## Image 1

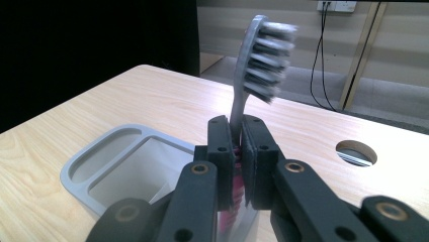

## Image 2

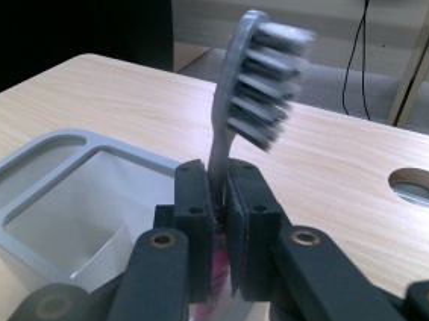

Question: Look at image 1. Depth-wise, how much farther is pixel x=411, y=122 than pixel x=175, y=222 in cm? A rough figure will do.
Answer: around 127 centimeters

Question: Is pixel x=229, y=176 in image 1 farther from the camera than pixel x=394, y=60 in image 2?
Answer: no

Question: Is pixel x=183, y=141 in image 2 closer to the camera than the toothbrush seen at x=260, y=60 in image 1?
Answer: no

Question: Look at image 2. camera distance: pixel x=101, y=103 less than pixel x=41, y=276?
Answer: no

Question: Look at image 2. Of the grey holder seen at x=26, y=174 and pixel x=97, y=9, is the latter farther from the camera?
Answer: yes

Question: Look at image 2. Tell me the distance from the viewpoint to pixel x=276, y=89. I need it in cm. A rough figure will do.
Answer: around 9 centimeters

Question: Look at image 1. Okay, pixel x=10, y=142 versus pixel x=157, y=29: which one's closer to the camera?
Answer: pixel x=10, y=142

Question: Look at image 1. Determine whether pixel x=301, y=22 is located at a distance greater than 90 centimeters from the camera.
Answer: yes

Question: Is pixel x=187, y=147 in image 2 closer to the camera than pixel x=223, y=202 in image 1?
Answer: no

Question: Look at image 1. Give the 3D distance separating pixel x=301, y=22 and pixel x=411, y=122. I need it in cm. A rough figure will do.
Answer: around 90 centimeters

